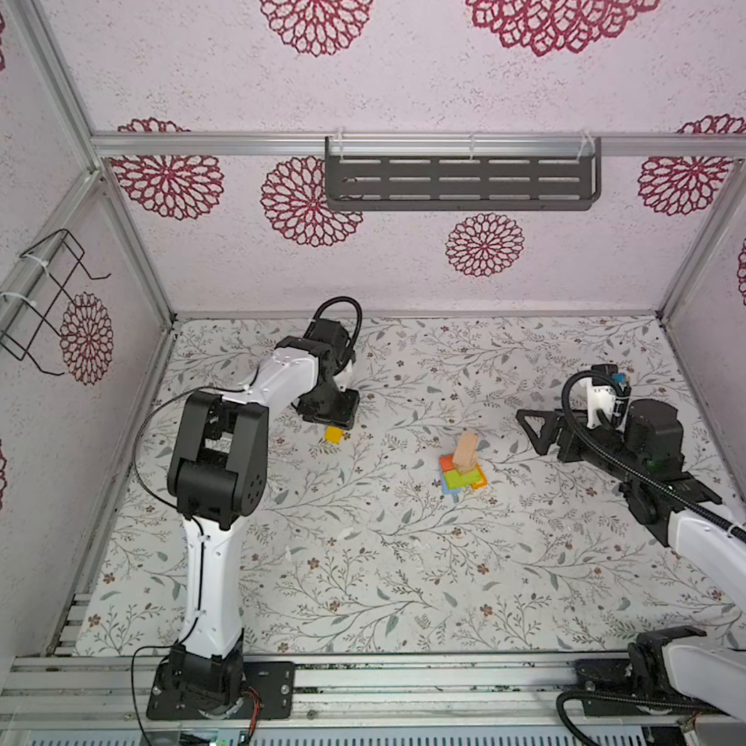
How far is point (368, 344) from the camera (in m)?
1.187
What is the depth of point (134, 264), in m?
1.126
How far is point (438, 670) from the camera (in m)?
0.787
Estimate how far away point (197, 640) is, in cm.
63.9
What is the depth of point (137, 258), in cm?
112.0
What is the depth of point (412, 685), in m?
0.770
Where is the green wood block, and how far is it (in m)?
(455, 480), 0.947 m
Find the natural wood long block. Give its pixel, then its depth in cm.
(465, 456), 89.0 cm
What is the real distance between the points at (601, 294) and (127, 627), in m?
1.156
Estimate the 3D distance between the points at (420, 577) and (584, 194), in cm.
72.4
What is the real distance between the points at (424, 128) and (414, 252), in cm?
27.8
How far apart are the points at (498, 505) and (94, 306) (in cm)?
83.6
